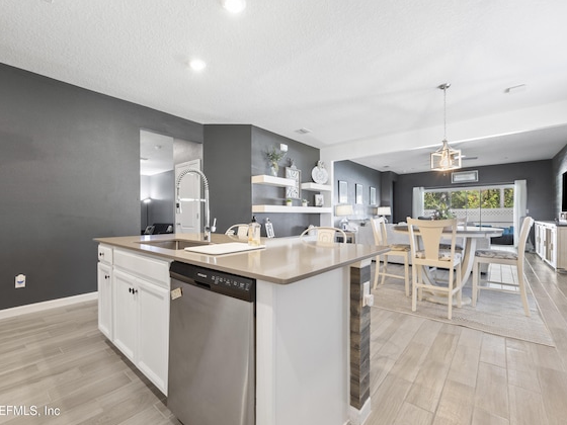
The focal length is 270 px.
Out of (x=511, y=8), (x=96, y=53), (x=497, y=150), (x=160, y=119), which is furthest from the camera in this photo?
(x=497, y=150)

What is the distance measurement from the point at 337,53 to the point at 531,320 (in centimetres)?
326

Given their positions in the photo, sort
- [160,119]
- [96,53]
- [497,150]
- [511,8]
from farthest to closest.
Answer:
[497,150], [160,119], [96,53], [511,8]

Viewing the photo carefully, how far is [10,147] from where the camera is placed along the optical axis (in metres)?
2.75

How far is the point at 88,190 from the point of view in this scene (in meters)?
3.31

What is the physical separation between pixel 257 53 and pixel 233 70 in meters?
0.44

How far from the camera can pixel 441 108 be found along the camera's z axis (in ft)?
13.7

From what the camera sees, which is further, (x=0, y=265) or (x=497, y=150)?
(x=497, y=150)

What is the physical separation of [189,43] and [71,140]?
1962 mm

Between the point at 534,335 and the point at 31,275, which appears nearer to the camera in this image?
the point at 534,335

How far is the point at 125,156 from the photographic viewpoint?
368 centimetres

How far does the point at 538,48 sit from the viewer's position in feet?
8.88

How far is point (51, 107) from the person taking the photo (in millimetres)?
3041

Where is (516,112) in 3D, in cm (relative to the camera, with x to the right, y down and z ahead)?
(359, -154, 432)

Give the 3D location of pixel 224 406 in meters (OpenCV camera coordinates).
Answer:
(-0.25, 0.80, 1.10)

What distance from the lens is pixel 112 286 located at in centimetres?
202

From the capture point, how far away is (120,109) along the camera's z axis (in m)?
3.64

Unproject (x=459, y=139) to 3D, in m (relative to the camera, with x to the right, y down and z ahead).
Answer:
(3.01, -1.26, 4.77)

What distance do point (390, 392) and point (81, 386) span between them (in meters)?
1.94

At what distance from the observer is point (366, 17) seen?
2242mm

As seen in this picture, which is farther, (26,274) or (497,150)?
(497,150)

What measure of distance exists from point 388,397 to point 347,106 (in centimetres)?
366

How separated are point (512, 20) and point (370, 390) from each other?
3.05 metres
